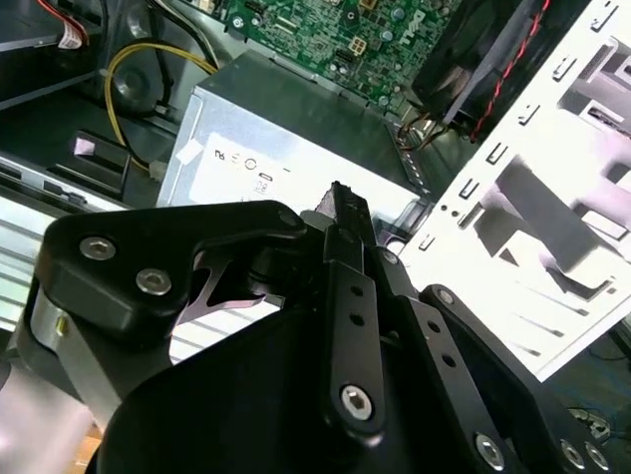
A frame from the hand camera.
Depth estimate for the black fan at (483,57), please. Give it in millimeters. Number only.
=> 197
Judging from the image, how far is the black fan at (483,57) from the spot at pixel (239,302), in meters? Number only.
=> 0.177
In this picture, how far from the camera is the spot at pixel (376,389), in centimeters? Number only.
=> 6.8
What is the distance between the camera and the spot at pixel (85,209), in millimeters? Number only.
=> 223
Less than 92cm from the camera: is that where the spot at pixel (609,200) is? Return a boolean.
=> True
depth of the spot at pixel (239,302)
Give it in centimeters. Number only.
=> 10.5
